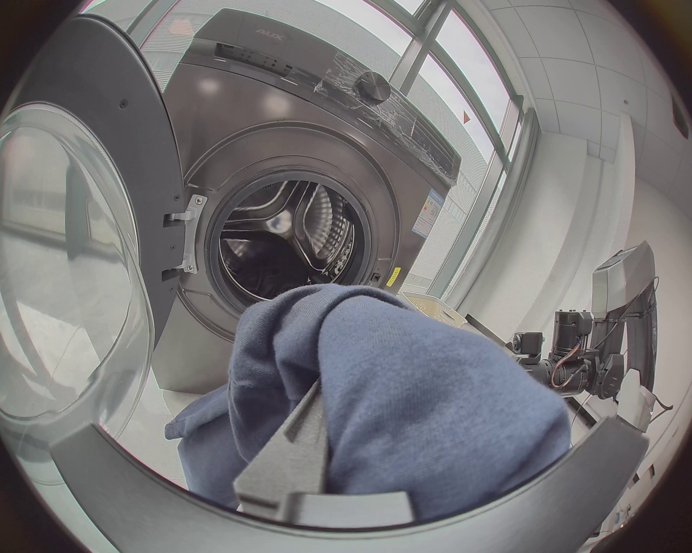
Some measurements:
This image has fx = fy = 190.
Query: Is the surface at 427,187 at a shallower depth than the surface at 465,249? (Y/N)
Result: Y
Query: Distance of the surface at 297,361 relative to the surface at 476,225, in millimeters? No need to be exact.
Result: 2257 millimetres
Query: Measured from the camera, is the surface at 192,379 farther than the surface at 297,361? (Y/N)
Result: Y
